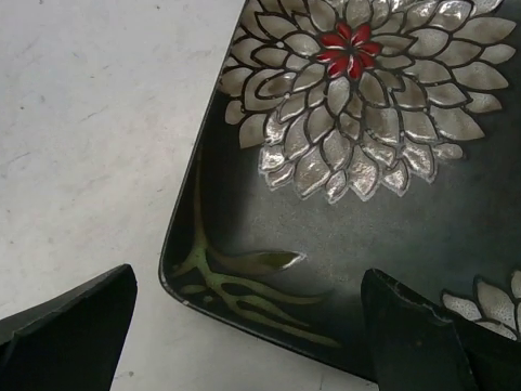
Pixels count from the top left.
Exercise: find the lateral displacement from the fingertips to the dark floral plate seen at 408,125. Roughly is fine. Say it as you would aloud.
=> Right: seven centimetres.
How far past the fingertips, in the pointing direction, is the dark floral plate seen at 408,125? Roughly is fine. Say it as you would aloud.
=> Eight centimetres.
